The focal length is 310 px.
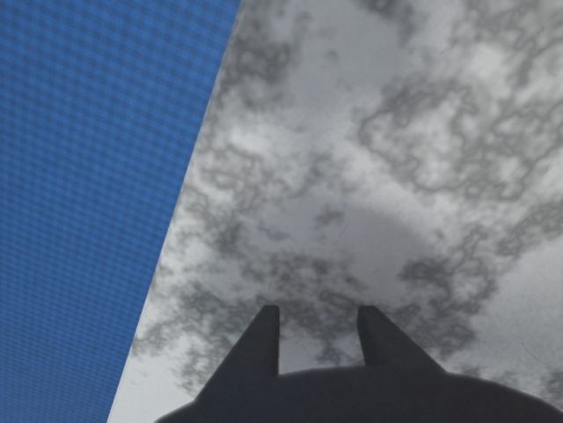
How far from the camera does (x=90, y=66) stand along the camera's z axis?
827 millimetres

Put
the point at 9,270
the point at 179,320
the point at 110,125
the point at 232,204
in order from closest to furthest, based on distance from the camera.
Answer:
1. the point at 232,204
2. the point at 179,320
3. the point at 110,125
4. the point at 9,270

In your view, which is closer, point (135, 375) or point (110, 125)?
point (135, 375)

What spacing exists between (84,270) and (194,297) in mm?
1268

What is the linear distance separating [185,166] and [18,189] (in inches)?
23.12

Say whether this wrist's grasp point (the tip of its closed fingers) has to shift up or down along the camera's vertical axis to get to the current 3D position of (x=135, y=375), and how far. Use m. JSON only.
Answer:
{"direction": "down", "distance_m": 0.035}

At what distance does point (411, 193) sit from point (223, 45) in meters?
0.82

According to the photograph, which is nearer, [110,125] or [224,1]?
[224,1]

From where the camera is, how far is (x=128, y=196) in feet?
3.25

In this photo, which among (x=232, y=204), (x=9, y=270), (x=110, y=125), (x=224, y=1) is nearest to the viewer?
(x=232, y=204)

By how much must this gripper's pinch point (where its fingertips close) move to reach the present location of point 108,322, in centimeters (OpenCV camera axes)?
(-70.9, 41.2, 116.5)

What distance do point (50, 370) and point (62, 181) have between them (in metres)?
1.03

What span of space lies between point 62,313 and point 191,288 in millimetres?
1500

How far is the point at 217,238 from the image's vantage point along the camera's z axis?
3.74 inches

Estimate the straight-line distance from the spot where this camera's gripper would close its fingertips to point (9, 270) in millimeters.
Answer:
1529

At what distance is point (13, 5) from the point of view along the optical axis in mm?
782

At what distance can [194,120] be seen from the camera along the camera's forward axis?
2.823ft

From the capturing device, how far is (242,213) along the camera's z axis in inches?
3.55

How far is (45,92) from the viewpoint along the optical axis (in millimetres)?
872

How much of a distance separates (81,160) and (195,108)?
411 millimetres

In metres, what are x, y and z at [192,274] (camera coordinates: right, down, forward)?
(-0.029, 0.021, 0.102)

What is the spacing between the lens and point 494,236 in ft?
0.28

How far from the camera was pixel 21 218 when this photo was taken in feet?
3.53

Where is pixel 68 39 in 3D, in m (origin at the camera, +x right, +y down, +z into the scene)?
(-0.546, -0.440, 0.803)

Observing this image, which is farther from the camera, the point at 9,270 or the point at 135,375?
the point at 9,270

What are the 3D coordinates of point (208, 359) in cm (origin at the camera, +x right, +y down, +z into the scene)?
(-2.8, 5.7, 12.0)
